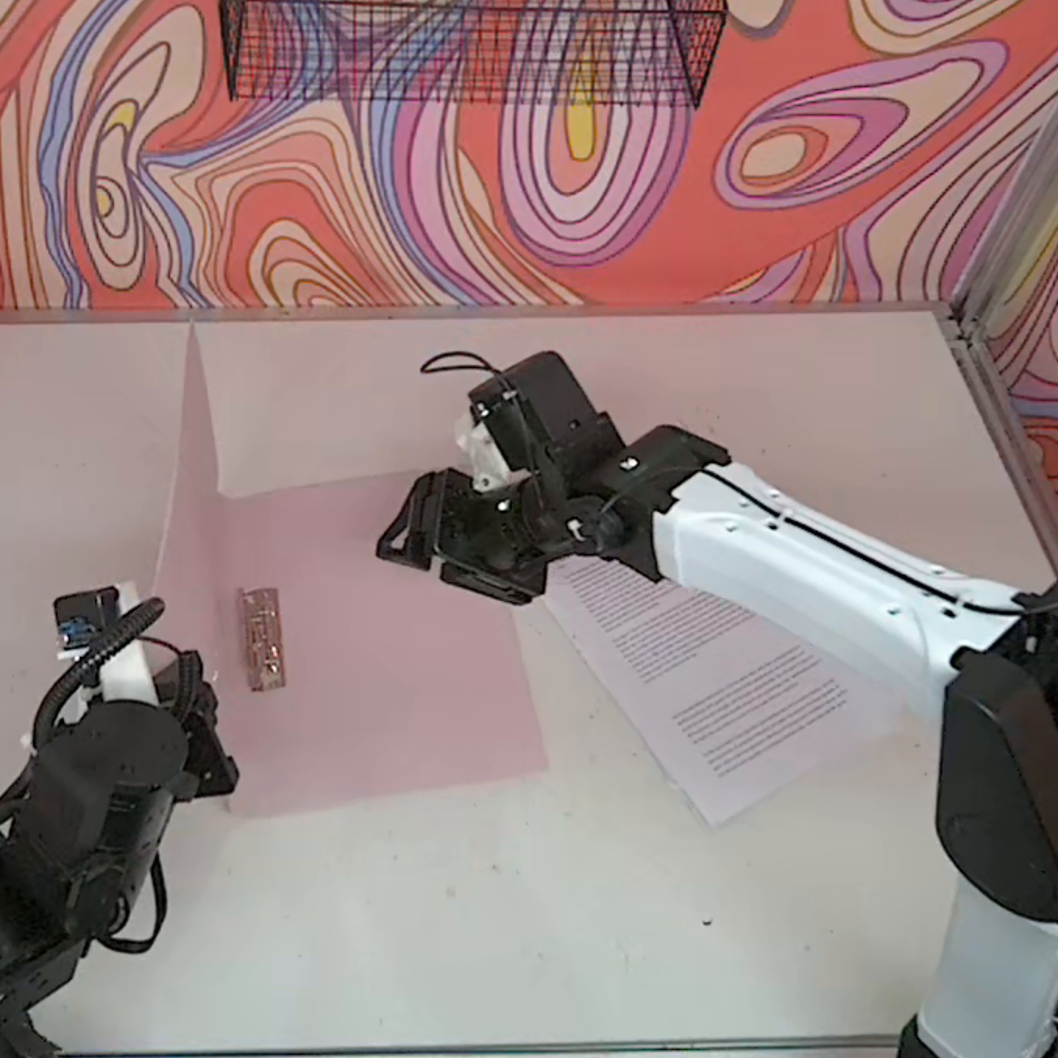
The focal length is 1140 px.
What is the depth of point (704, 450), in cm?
65.2
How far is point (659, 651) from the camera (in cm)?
97.8
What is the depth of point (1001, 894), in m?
0.52
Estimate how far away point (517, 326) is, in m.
1.27
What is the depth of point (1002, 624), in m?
0.51
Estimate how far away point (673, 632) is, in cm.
98.4
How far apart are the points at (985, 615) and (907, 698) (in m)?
0.05
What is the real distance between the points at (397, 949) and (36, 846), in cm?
36.5
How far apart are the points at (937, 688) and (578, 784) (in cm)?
43.8
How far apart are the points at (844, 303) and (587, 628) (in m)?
0.56
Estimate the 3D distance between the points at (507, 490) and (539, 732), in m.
0.26
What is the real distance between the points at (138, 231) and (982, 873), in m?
0.95
